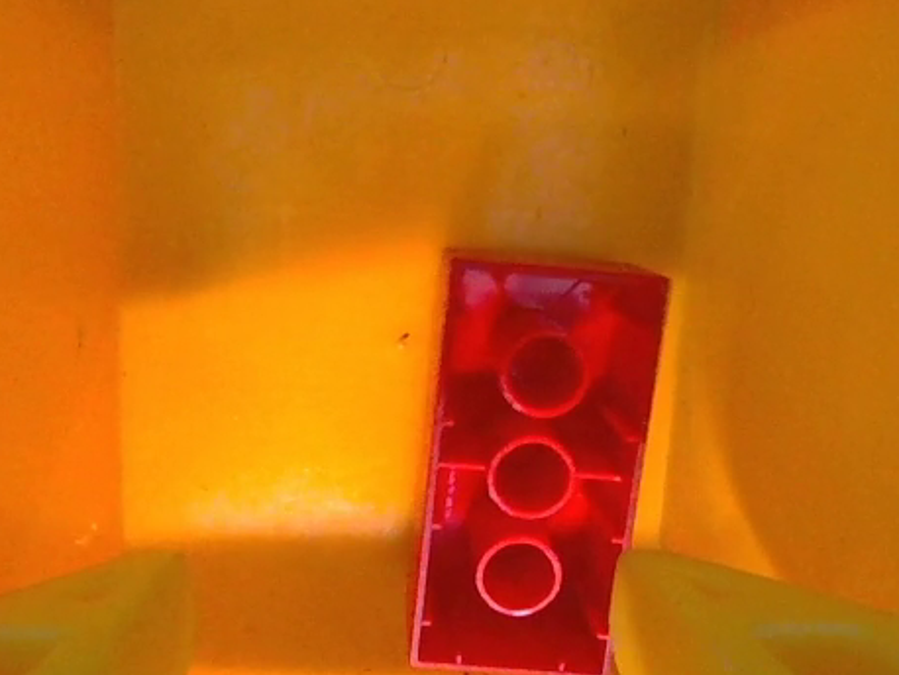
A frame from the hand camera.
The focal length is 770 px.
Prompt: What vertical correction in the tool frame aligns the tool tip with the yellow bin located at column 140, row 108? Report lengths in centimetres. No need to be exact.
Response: up by 4

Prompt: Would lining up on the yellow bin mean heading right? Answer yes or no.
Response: No.

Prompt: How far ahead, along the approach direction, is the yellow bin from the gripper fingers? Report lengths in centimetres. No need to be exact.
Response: 6

